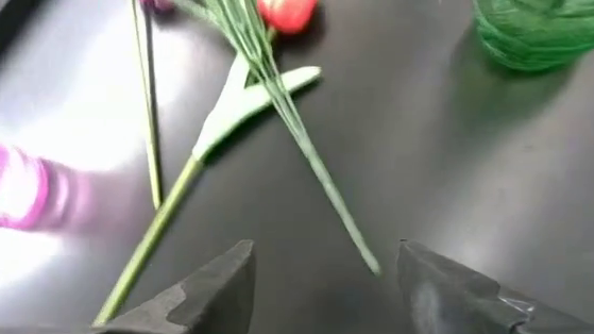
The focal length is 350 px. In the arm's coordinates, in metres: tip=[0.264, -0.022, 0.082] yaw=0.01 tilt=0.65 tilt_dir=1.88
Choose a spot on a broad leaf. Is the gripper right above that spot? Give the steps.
Broad leaf: pixel (238, 106)
Going straight down, the gripper lands at: (350, 270)
Gap right in the image ≈ -0.066 m
Gap up in the image ≈ 0.103 m
Image right, in the arm's axes = (cos(yaw), sin(yaw)) = (cos(0.01), sin(0.01)) = (1.000, 0.010)
Image up, in the arm's axes = (-sin(yaw), cos(yaw)) = (-0.010, 1.000)
Move = gap right * image right + gap up * image up = -0.066 * (1.000, 0.010) + 0.103 * (-0.010, 1.000) = (-0.067, 0.102) m
New position = tip + move = (0.264, -0.022) + (-0.067, 0.102) = (0.197, 0.080) m
Length of the move = sqrt((-0.067)^2 + 0.102^2) = 0.122 m
Lined up (within 0.02 m)? 0.122 >= 0.02, so no
